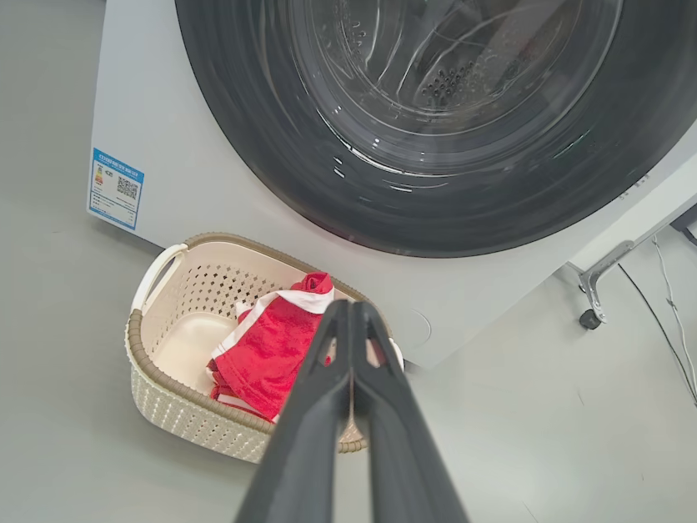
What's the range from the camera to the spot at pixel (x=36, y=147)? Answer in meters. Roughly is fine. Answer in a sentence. The spot at pixel (x=36, y=147) sits 0.64 metres from the camera.
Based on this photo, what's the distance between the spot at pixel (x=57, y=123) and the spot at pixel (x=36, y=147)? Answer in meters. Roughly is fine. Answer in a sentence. The spot at pixel (x=57, y=123) and the spot at pixel (x=36, y=147) are 0.08 metres apart.
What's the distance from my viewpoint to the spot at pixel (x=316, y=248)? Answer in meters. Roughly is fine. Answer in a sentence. Relative to the camera, the spot at pixel (x=316, y=248) sits at a depth of 0.55 metres.
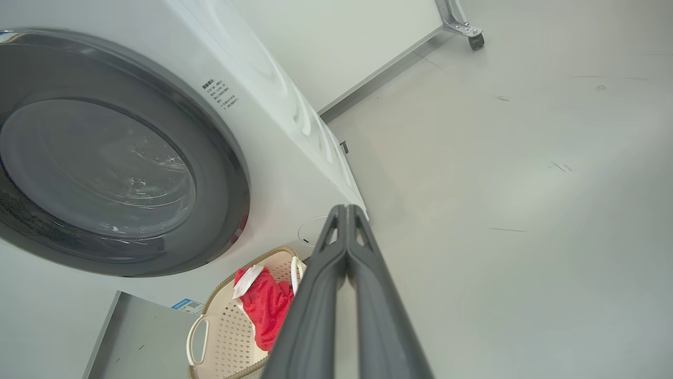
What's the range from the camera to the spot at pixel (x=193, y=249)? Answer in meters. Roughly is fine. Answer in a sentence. The spot at pixel (x=193, y=249) sits 0.53 metres from the camera.
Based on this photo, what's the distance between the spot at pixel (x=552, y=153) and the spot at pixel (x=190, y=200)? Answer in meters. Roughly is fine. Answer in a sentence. The spot at pixel (x=552, y=153) and the spot at pixel (x=190, y=200) are 0.73 metres apart.
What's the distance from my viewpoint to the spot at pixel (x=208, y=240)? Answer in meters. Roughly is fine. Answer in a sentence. Relative to the camera, the spot at pixel (x=208, y=240) sits at a depth of 0.52 metres.
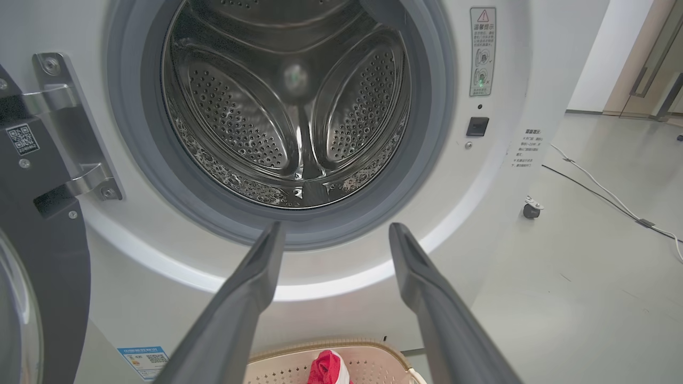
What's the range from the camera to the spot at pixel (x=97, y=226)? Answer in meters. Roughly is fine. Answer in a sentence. The spot at pixel (x=97, y=226) sits 0.26 metres from the camera.
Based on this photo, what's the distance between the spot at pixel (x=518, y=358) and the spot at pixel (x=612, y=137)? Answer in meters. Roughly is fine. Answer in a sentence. The spot at pixel (x=518, y=358) and the spot at pixel (x=612, y=137) are 2.72 metres apart.
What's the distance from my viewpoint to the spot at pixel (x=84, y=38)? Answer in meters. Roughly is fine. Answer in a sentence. Relative to the camera, the spot at pixel (x=84, y=38) sits at a depth of 0.19 metres.
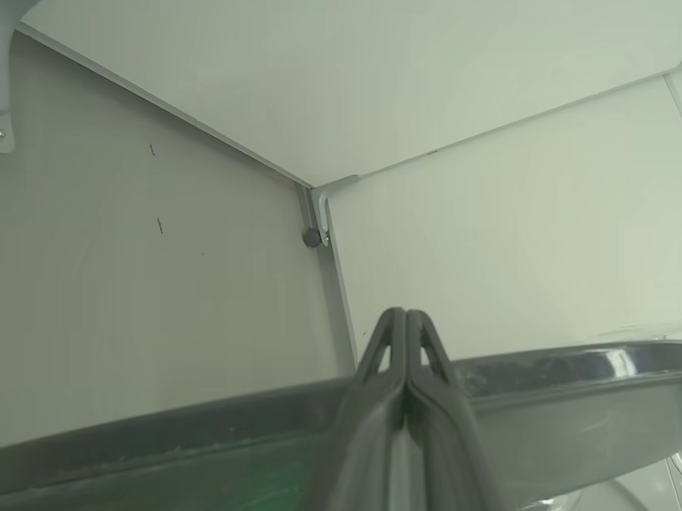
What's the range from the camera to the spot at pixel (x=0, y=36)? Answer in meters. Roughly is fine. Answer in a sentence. The spot at pixel (x=0, y=36) sits 0.60 metres from the camera.
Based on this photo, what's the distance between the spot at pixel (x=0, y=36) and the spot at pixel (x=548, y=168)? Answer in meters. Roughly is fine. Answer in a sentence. The spot at pixel (x=0, y=36) and the spot at pixel (x=548, y=168) are 1.10 metres apart.
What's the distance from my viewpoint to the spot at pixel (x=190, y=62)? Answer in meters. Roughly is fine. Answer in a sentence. Relative to the camera, the spot at pixel (x=190, y=62) sits at a depth of 0.80 metres.
